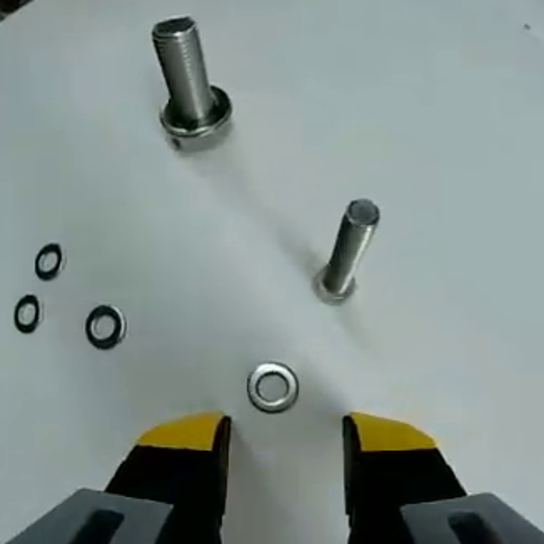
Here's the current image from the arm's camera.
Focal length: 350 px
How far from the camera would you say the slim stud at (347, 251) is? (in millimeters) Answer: approximately 102 millimeters
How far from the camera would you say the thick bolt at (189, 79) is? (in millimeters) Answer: approximately 135 millimeters
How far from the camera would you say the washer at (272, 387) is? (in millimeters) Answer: approximately 127 millimeters
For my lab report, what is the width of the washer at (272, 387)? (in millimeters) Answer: approximately 19 millimeters
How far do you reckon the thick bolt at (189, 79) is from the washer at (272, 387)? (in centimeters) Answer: approximately 13.2 centimeters
